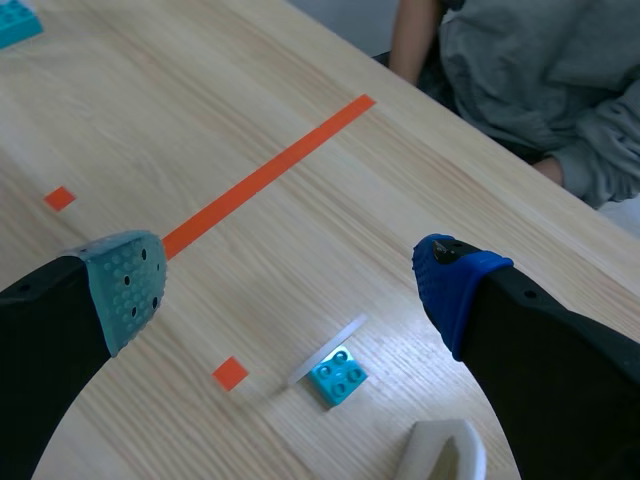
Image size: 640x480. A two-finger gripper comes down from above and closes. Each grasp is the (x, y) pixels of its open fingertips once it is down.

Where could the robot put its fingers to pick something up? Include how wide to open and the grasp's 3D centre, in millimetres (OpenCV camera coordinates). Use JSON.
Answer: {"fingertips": [[308, 402], [359, 354]], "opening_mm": 55, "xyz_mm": [7, 108, 302]}

